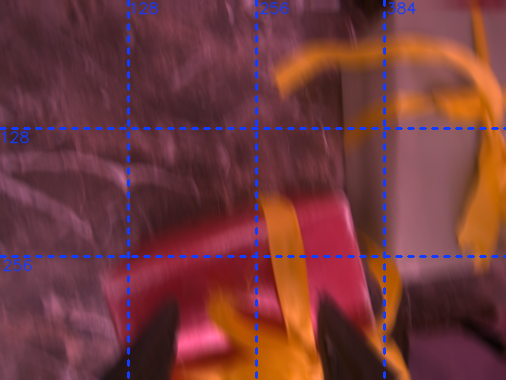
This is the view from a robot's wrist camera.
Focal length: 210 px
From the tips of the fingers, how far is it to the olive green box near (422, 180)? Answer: 13.8 cm.
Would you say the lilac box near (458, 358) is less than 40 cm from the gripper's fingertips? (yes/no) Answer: Yes.
